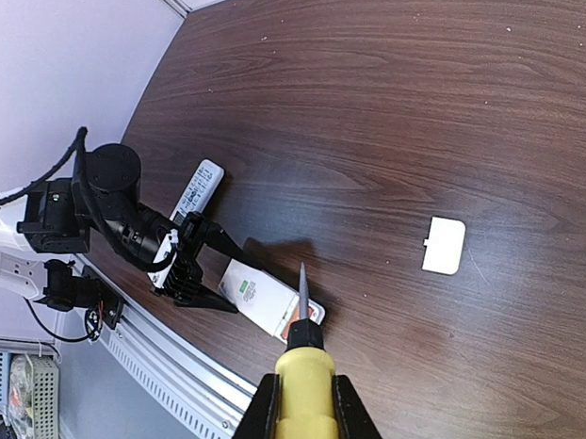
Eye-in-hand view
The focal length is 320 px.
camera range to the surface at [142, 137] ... 63.7 cm
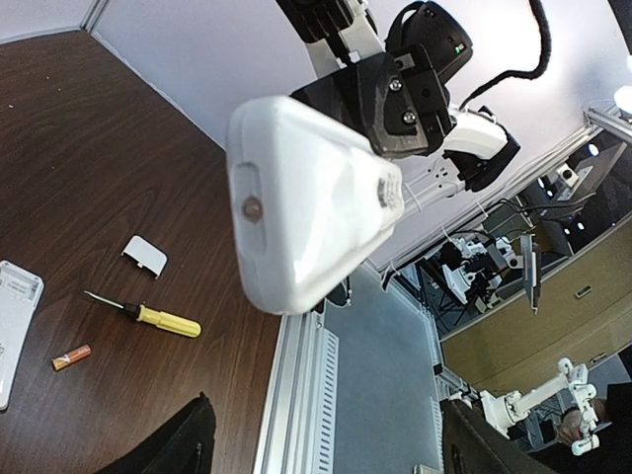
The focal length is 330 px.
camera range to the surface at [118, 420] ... 24.7 cm
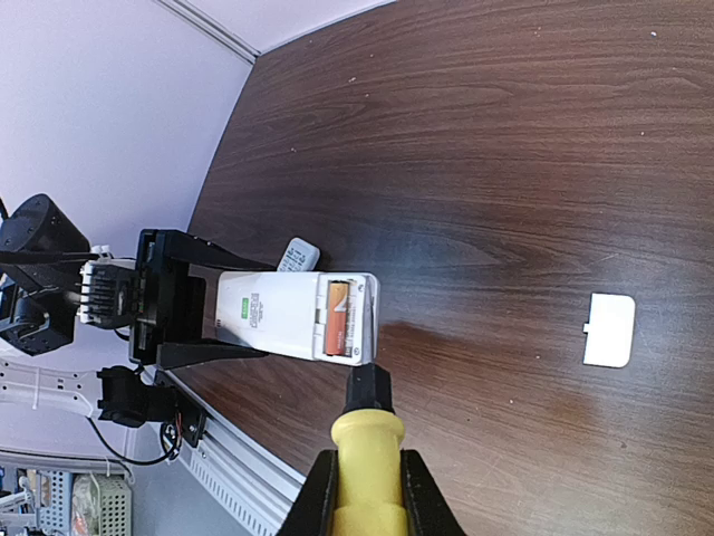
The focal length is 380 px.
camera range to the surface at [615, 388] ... 23.3 cm
